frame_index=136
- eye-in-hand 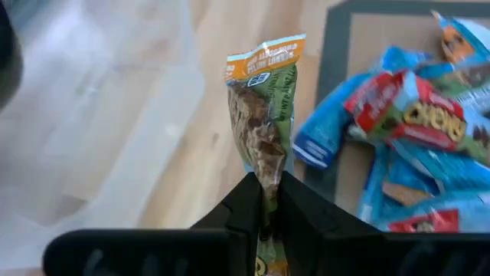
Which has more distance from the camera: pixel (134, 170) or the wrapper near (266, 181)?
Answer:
pixel (134, 170)
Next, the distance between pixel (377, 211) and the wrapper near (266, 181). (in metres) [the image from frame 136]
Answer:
about 0.092 meters
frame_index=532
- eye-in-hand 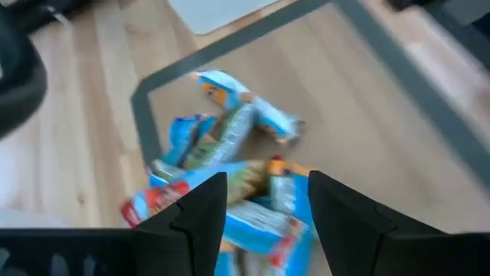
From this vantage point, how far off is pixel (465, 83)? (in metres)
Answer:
about 0.217 meters
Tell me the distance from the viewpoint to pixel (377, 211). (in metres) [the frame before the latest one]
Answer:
about 0.146 meters
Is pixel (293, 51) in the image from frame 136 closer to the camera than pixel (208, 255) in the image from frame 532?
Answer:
no
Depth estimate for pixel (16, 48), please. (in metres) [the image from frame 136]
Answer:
about 0.310 meters
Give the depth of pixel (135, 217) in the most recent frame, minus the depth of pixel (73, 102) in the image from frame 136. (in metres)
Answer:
-0.088 meters
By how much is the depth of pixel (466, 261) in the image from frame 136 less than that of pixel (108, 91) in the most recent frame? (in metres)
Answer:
0.288 meters
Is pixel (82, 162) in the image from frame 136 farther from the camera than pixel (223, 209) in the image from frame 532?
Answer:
yes
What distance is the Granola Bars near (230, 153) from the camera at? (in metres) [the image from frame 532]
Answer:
about 0.211 meters
